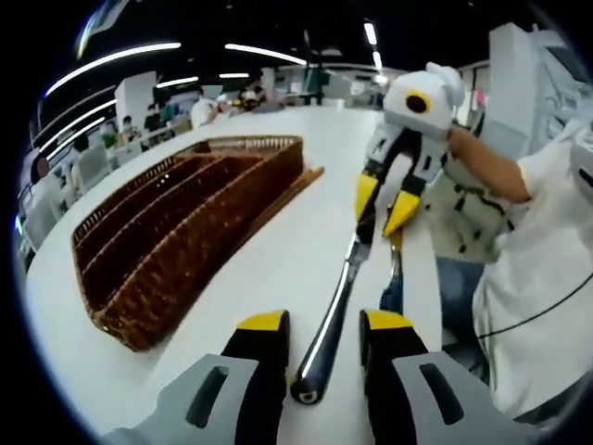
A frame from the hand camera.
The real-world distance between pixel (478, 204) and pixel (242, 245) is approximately 243.2 centimetres.
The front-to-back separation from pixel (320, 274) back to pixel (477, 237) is 108.3 centimetres.
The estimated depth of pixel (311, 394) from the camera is 8.1 centimetres.
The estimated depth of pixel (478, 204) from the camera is 164.7 centimetres.
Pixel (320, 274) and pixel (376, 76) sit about 590.7 centimetres from each other.
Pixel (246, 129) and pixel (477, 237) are 178.7 centimetres apart.
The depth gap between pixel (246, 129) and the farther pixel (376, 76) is 333.5 centimetres.
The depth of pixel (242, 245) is 17.7 centimetres.
